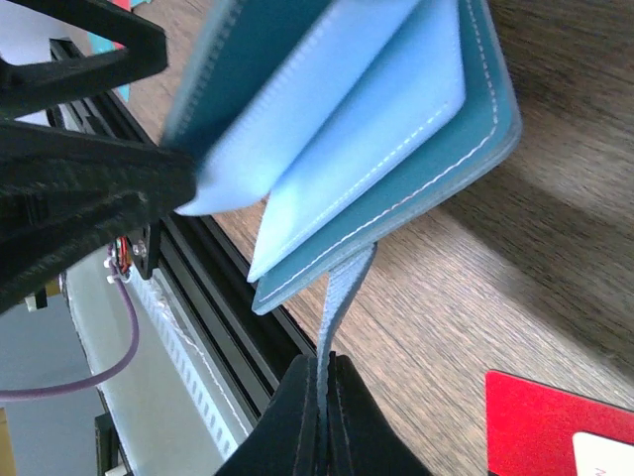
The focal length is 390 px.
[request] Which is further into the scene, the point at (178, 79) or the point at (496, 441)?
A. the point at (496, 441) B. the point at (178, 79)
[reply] B.
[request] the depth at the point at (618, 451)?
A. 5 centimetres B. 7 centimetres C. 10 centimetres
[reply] C.
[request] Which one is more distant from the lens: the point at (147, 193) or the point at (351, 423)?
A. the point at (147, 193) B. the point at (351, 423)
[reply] A.
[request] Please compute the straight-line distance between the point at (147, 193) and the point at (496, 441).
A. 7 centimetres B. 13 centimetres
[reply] B.
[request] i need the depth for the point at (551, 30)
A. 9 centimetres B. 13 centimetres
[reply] A.
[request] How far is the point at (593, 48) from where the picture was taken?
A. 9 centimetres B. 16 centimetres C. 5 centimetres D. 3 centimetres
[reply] A.
